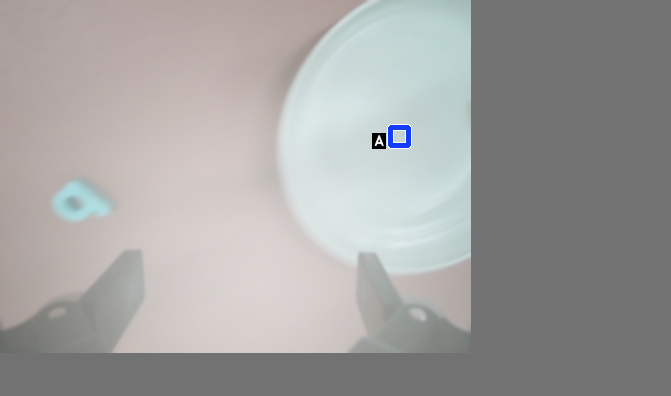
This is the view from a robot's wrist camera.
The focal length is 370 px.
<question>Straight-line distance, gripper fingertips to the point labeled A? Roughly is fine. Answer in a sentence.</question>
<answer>That's about 6 inches.</answer>
